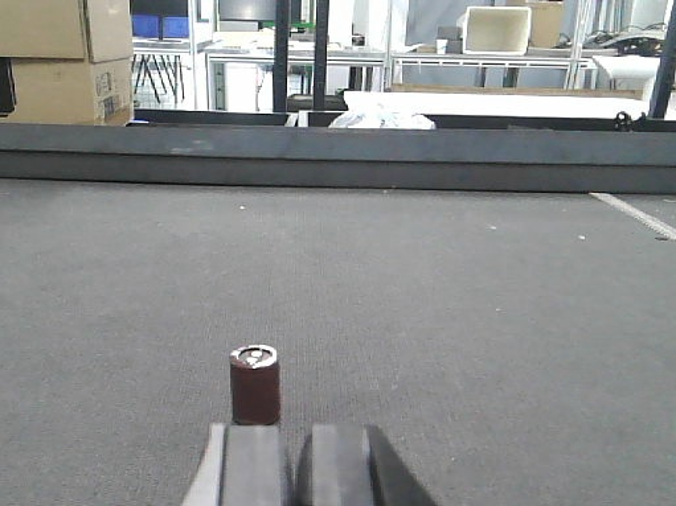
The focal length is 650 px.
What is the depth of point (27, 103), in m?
0.914
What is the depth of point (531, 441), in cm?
38.2
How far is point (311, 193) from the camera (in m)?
0.880
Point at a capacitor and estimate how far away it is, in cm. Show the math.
Position in the image: (253, 383)
Opposite edges: (230, 386), (279, 384)
Size in the image = sqrt((279 - 230)^2 + (386 - 384)^2) = 49 px
Real size ≈ 2.9 cm
Distance from the camera = focal length * real size / size in the image = 650 * 2.9 / 49 = 38.5 cm
